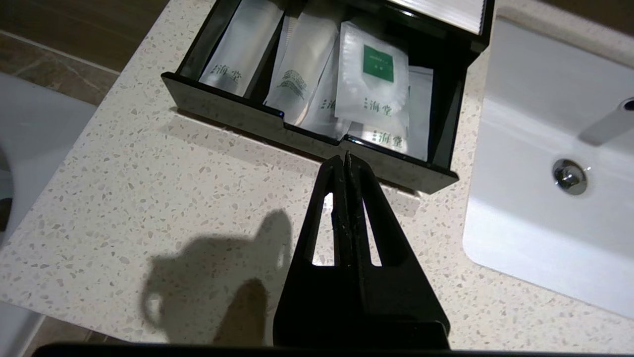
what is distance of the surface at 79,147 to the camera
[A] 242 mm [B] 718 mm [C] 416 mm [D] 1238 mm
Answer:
A
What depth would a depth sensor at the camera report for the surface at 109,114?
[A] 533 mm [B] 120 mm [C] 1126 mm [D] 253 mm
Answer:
D
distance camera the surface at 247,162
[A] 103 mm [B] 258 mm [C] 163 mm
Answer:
B
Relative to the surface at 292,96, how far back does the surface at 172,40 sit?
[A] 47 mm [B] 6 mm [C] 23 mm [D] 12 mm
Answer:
A
